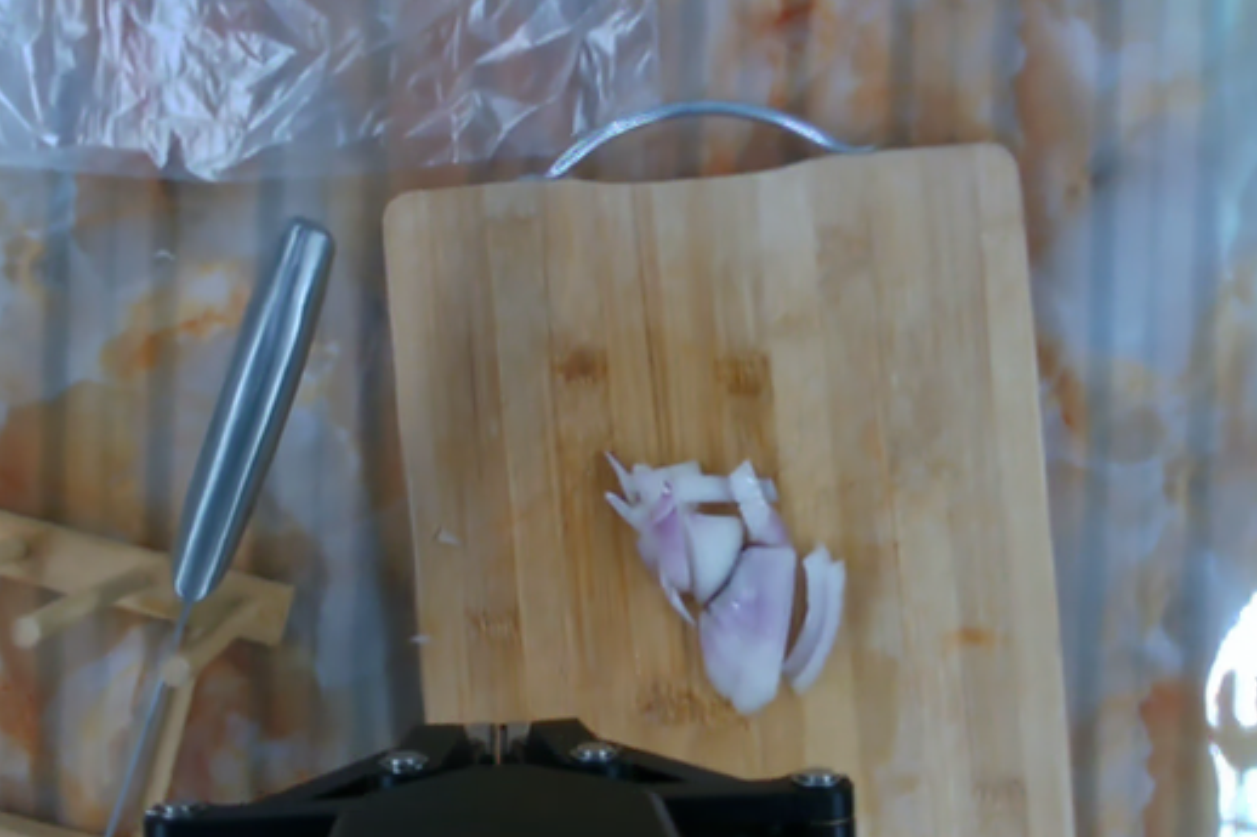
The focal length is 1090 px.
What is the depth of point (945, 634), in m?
0.408
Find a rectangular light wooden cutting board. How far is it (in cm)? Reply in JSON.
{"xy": [549, 360], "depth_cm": 40.5}
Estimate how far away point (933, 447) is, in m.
0.406
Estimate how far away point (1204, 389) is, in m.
0.423
